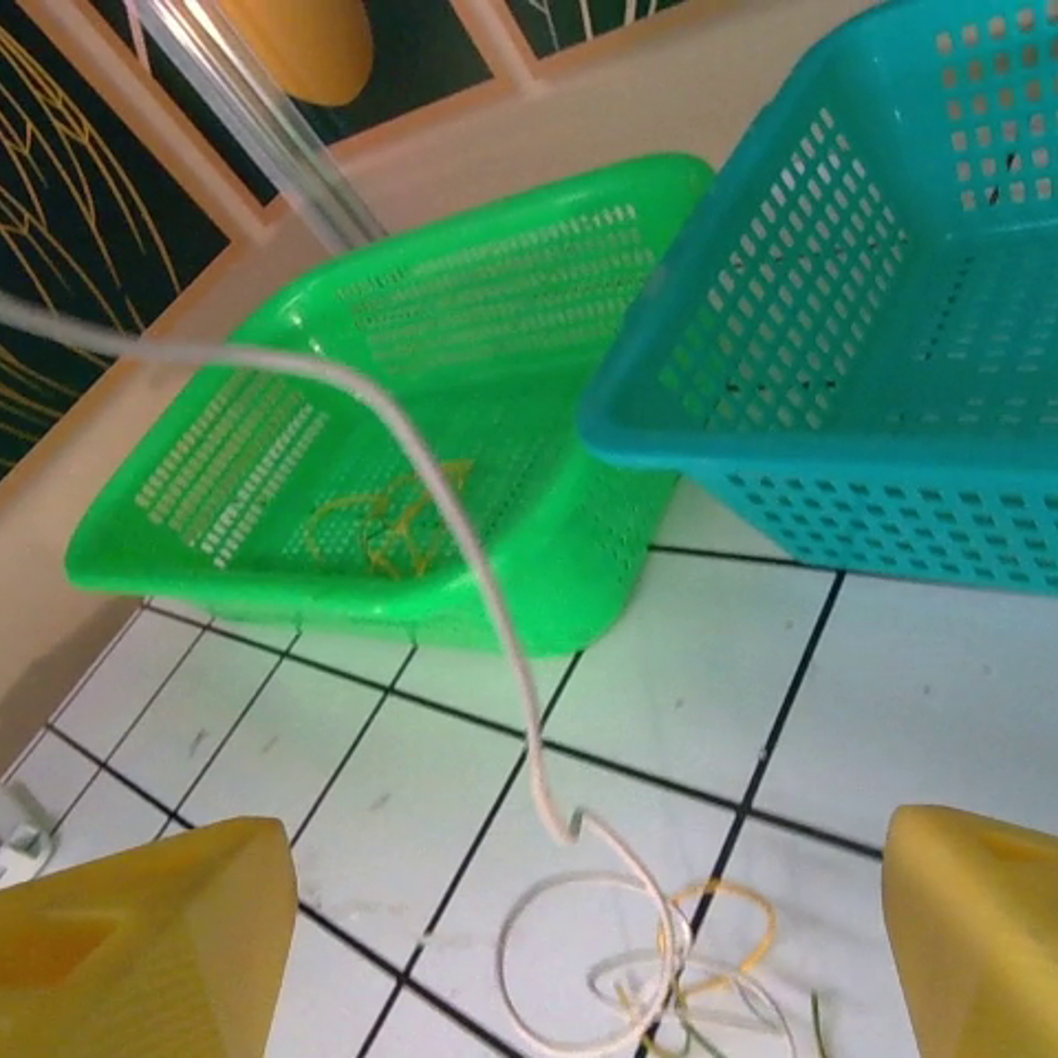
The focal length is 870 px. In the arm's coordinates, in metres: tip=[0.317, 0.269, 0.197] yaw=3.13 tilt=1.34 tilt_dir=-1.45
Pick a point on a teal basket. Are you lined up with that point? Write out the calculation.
Teal basket: at (884, 347)
Spot straight below the gripper: below the image
Offset right in the image ≈ 0.069 m
Offset up in the image ≈ 0.294 m
Image right, in the arm's axes = (cos(yaw), sin(yaw)) = (cos(3.13), sin(3.13)) = (-1.000, 0.012)
Image up, in the arm's axes = (-sin(yaw), cos(yaw)) = (-0.012, -1.000)
Move = offset right × image right + offset up × image up = 0.069 × (-1.000, 0.012) + 0.294 × (-0.012, -1.000) = (-0.073, -0.293) m
New position = tip + move = (0.317, 0.269) + (-0.073, -0.293) = (0.244, -0.024) m
Length of the move = √((-0.073)² + (-0.293)²) = 0.302 m
Lined up (within 0.02 m)? 0.302 ≥ 0.02, so no
